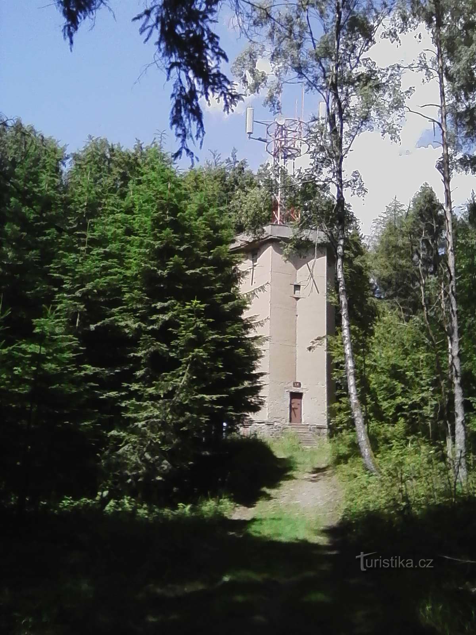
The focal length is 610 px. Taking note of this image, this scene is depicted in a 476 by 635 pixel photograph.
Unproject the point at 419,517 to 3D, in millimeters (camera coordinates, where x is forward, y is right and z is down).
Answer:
(9250, 2731, 3019)

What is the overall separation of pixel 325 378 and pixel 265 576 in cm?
1898

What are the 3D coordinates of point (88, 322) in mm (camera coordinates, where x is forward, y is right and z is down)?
(15562, -3790, 116)

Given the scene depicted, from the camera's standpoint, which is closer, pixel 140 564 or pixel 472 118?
pixel 140 564

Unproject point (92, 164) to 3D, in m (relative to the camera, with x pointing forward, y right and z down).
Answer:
(20.52, -4.86, -5.10)

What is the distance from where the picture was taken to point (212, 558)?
867 centimetres

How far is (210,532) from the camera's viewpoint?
10.6 m

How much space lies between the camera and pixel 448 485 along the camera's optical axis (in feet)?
33.8

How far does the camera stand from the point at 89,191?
55.5ft

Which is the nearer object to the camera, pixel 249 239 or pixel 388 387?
pixel 388 387

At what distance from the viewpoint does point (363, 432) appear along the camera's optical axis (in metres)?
15.7

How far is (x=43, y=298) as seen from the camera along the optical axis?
48.3 ft

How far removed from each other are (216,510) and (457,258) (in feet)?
31.9

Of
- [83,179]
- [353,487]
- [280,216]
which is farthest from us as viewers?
[280,216]

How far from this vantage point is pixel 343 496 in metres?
14.7

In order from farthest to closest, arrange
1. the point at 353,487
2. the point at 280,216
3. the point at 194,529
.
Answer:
1. the point at 280,216
2. the point at 353,487
3. the point at 194,529

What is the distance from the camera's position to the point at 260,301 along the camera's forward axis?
2720 centimetres

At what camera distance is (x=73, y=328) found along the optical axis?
1496cm

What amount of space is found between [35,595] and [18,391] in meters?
4.63

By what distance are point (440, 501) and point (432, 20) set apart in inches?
489

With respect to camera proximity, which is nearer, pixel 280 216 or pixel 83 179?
pixel 83 179

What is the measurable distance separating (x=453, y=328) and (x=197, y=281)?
6.74 m

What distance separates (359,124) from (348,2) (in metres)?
3.32
